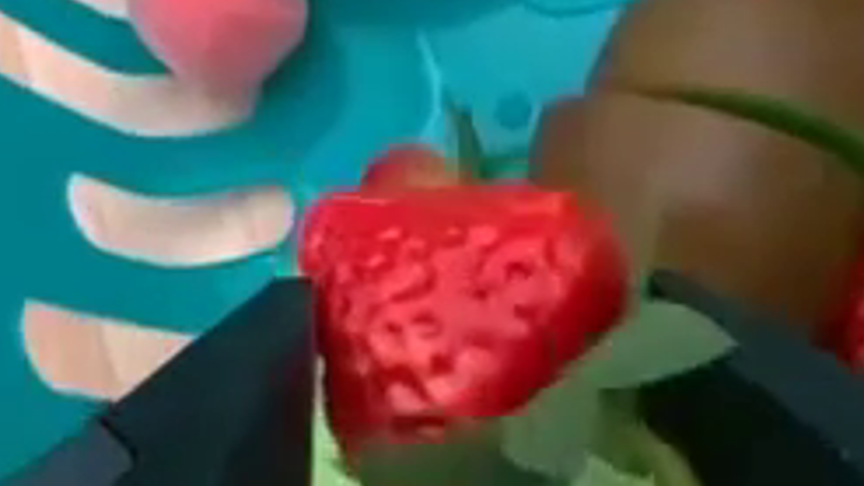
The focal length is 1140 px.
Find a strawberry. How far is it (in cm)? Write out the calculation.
Location: (473, 281)
Edges: (448, 188), (491, 425)
Size in the image = √((491 - 448)² + (425 - 188)²) = 241 px
Physical size ≈ 2.3 cm
Distance = focal length × physical size / size in the image = 1140 × 2.3 / 241 = 10.9 cm
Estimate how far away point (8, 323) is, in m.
0.152
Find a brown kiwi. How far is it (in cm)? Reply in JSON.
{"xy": [767, 19], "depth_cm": 15.2}
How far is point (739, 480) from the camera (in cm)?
8.2
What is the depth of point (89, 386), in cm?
16.2
